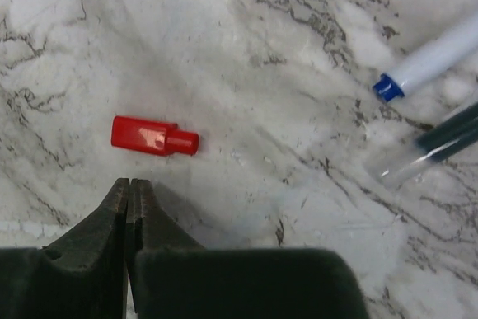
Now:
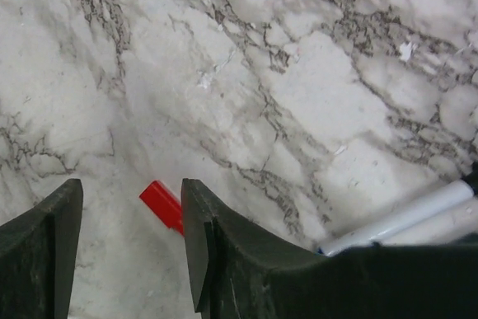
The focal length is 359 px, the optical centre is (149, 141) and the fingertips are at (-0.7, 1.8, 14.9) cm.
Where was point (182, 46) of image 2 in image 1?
out of view
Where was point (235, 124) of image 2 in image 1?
out of view
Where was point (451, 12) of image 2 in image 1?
out of view
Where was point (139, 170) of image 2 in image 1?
[119, 28]
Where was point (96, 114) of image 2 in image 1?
out of view
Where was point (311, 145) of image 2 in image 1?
out of view
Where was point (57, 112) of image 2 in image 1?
out of view
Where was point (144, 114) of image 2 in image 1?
out of view
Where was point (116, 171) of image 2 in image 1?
[92, 38]
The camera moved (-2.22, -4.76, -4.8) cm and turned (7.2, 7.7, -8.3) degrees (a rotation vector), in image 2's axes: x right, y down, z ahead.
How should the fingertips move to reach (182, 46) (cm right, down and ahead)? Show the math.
In image 1: out of view, so can't triangulate
Depth: about 20.3 cm
Right of the camera = (x - centre x) * depth / focal length = (182 - 149) * 20.3 / 359 = 1.9 cm
Down from the camera = (y - centre y) * depth / focal length = (46 - 141) * 20.3 / 359 = -5.4 cm
Offset = (right, down, depth) - fingertips = (1.9, -5.4, 20.3) - (-0.7, 1.8, 14.9) = (2.6, -7.2, 5.4) cm
Between the fingers? no
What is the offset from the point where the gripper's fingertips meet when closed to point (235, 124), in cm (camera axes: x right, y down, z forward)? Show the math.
In image 1: out of view, so can't triangulate
Depth: about 19.1 cm
Right of the camera = (x - centre x) * depth / focal length = (235 - 149) * 19.1 / 359 = 4.6 cm
Down from the camera = (y - centre y) * depth / focal length = (124 - 141) * 19.1 / 359 = -0.9 cm
Offset = (right, down, depth) - fingertips = (4.6, -0.9, 19.1) - (-0.7, 1.8, 14.9) = (5.3, -2.7, 4.2) cm
Between the fingers? no
